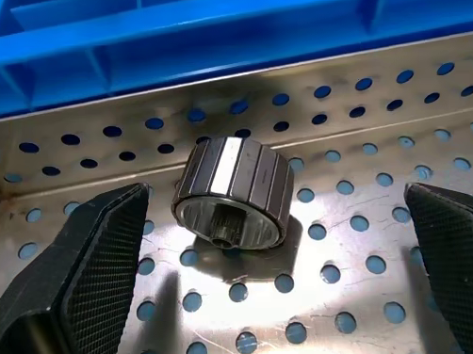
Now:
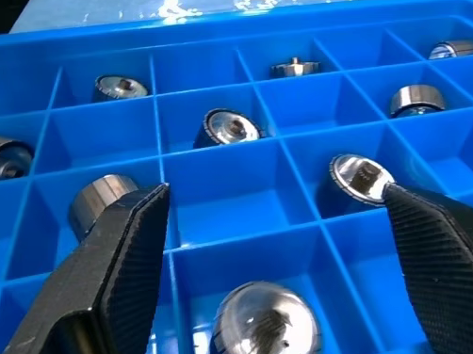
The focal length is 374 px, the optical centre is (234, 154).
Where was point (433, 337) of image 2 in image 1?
on the gripper
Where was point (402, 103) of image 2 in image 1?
out of view
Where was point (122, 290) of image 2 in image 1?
on the gripper
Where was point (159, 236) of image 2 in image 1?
on the gripper
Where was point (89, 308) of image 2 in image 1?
on the gripper
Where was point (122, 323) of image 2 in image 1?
on the gripper
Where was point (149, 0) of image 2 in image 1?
out of view
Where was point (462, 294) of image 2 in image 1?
on the gripper
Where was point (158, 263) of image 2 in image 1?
on the gripper
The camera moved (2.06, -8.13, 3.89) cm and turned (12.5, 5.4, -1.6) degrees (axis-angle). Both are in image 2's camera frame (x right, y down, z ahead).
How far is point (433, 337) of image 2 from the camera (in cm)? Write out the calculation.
Same point in image 1: it moves with the camera, so can't triangulate
Depth by eye ≈ 7.8 cm
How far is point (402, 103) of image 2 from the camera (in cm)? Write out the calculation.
Same point in image 1: out of view, so can't triangulate
Depth by eye ≈ 20.2 cm
